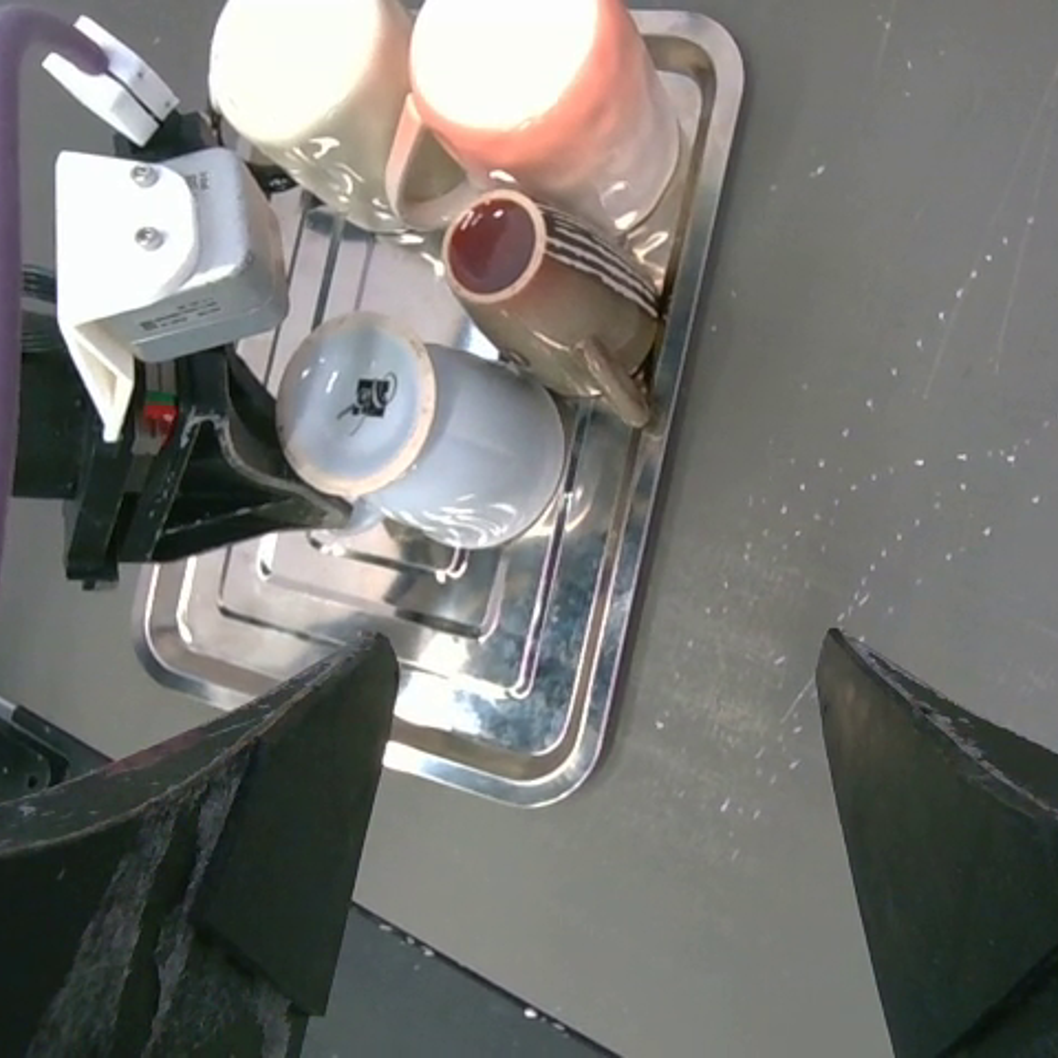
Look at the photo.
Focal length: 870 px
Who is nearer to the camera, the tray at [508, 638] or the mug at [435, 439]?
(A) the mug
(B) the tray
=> (A)
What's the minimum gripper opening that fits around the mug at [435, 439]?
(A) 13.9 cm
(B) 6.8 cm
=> (B)
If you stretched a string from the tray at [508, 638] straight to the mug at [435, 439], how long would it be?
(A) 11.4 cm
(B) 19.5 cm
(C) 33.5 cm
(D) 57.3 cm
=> (A)
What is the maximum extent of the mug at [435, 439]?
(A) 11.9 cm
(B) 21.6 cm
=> (A)
